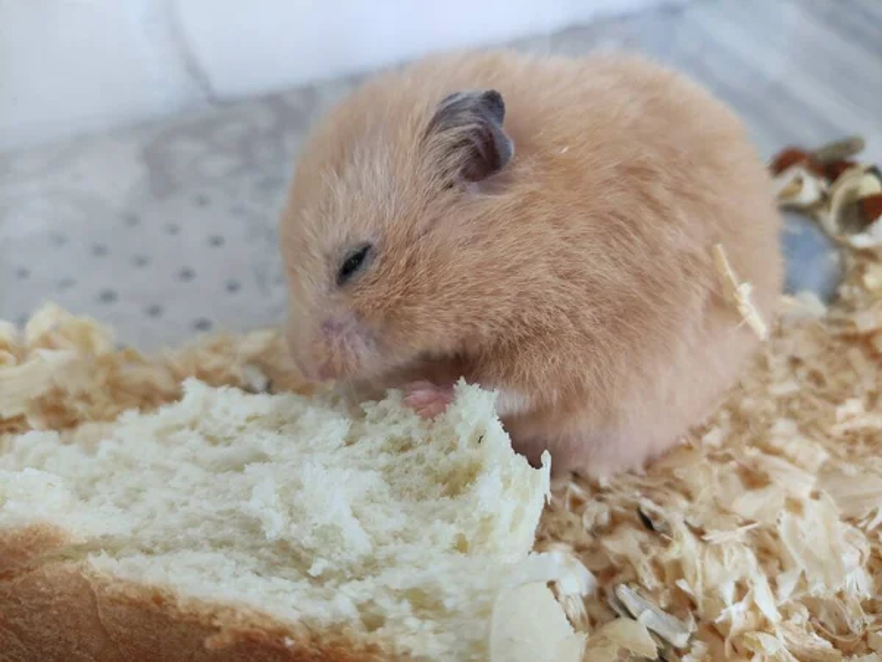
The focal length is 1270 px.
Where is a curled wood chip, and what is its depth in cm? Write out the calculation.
Pixel: (740, 293)
Edges: (713, 247), (765, 339)
Apparent span = √((765 - 713)² + (339 - 247)²) = 106 px
True span ≈ 1.8 cm
Depth = focal length × true span / apparent span = 1270 × 1.8 / 106 = 21.6 cm
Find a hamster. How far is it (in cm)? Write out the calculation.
Pixel: (531, 249)
Edges: (284, 209), (778, 284)
Apparent span = √((778 - 284)² + (284 - 209)²) = 500 px
True span ≈ 8.3 cm
Depth = focal length × true span / apparent span = 1270 × 8.3 / 500 = 21.1 cm
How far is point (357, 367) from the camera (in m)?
0.21
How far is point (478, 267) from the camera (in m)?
0.20
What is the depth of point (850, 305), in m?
0.27
